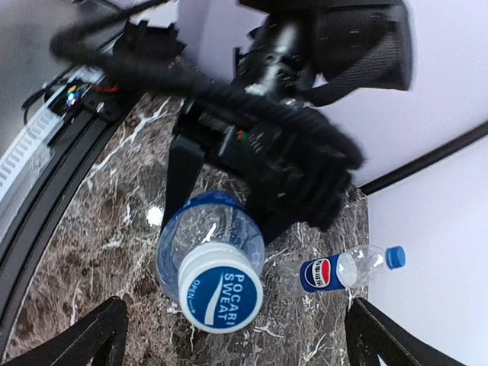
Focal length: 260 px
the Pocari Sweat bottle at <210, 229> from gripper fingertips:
1.7 inches
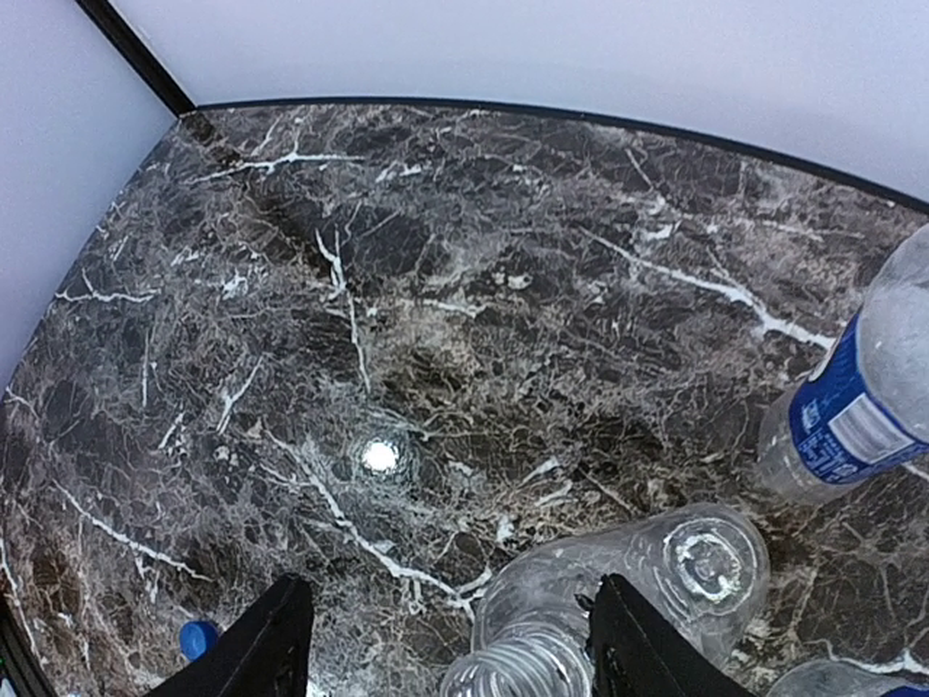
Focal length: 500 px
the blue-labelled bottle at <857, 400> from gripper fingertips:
5.6 inches
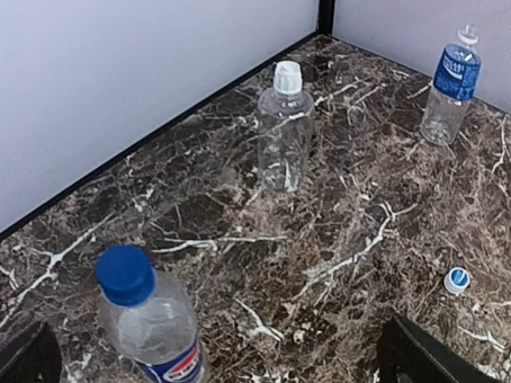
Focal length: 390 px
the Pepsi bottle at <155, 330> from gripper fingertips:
5.7 inches
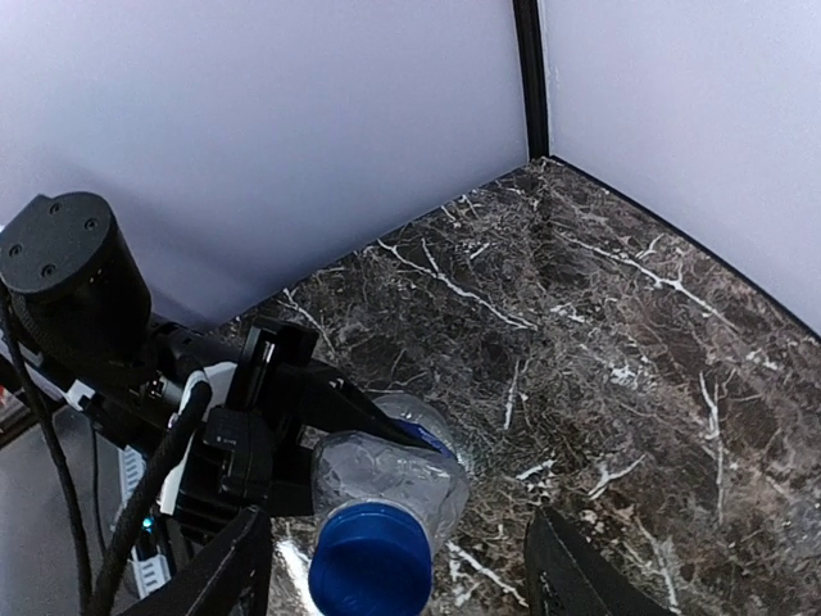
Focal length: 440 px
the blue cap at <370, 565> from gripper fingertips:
0.4 inches
